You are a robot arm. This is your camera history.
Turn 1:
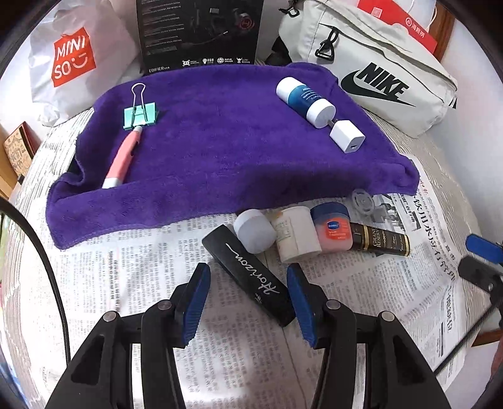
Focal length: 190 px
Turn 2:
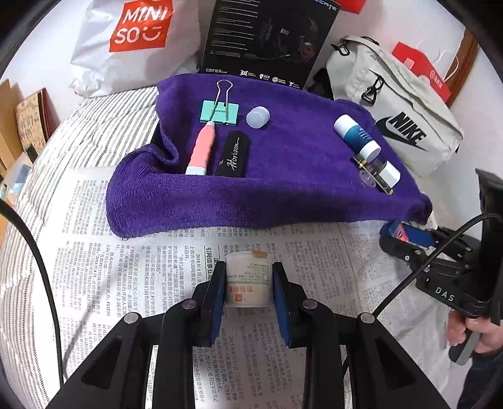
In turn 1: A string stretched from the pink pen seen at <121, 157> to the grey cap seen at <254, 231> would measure 141 millimeters.
